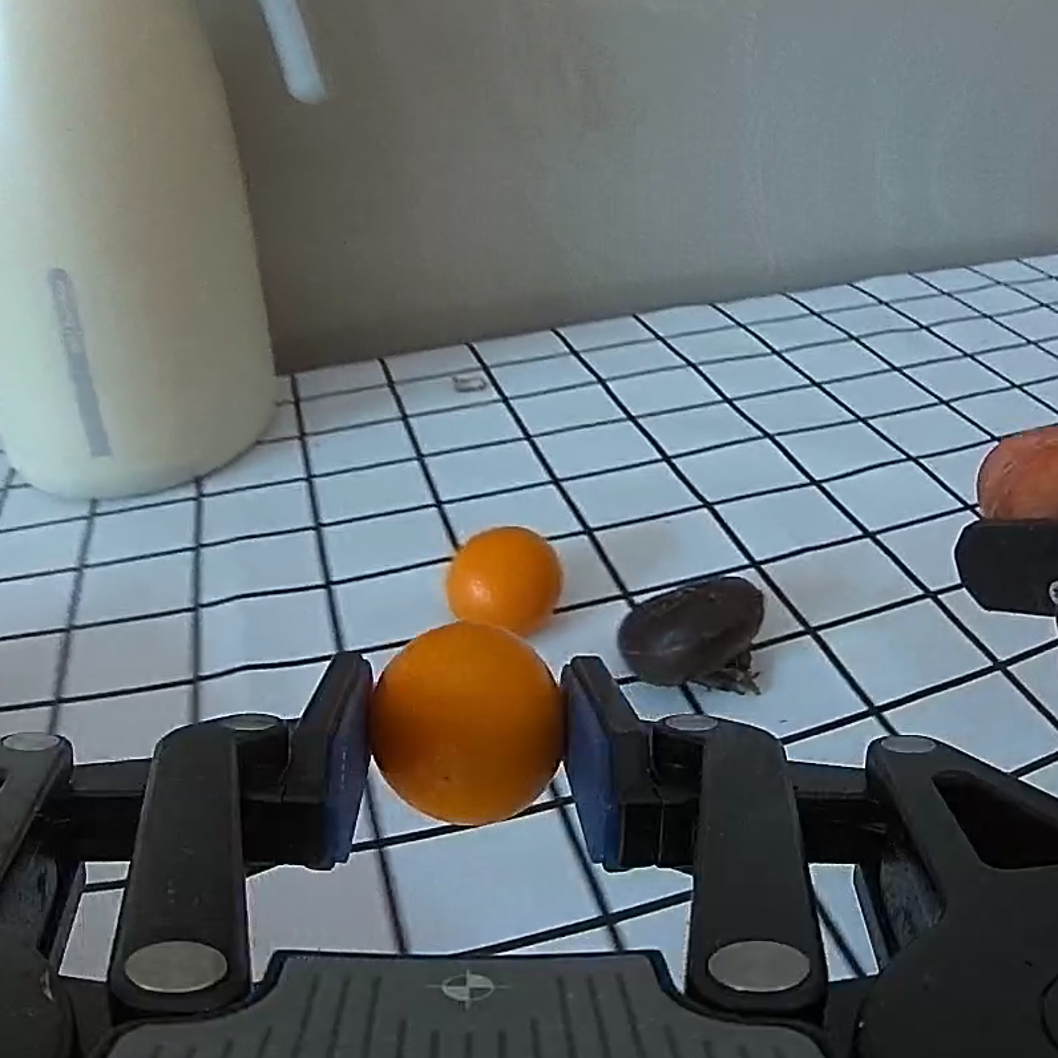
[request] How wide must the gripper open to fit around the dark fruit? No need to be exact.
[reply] 40 mm
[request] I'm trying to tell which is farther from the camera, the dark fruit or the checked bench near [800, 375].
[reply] the checked bench
